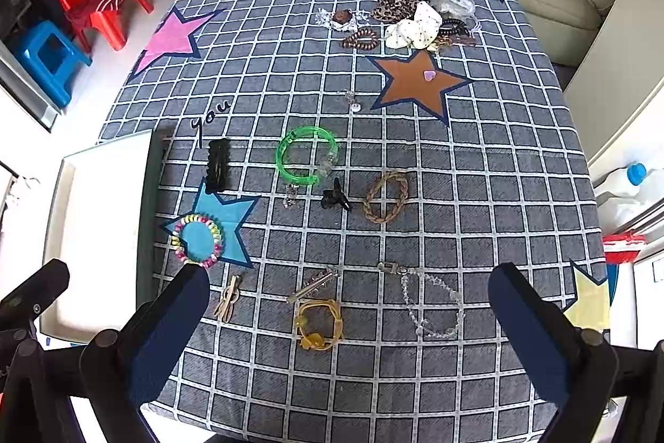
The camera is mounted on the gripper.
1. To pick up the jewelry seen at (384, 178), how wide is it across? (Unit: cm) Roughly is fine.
4cm
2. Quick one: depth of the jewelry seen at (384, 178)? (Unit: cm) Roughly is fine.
38cm
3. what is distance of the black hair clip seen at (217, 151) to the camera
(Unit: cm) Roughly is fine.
42cm
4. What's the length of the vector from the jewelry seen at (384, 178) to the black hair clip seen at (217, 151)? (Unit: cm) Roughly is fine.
22cm
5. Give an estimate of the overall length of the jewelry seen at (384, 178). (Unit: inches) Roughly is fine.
3in
